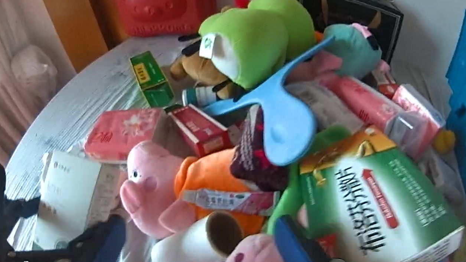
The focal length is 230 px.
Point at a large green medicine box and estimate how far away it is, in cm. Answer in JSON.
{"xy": [376, 195], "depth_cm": 10.5}
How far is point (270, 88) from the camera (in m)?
0.255
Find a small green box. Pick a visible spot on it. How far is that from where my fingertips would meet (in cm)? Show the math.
Where the fingertips would meet: pixel (202, 217), depth ≈ 12.9 cm
Small green box: pixel (151, 78), depth ≈ 40.4 cm
Ahead = object depth − fingertip depth = 40.4 − 12.9 = 27.5 cm
Right of the fingertips ≈ -9.3 cm
Down from the fingertips ≈ -17.8 cm
Total distance = √(ahead² + right² + down²) = √(27.5² + (-9.3)² + (-17.8)²) = 34.1 cm
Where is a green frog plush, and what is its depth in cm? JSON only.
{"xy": [253, 39], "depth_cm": 27.3}
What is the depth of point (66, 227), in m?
0.188
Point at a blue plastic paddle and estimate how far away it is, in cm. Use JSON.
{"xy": [283, 121], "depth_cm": 19.1}
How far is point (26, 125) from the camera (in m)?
1.138
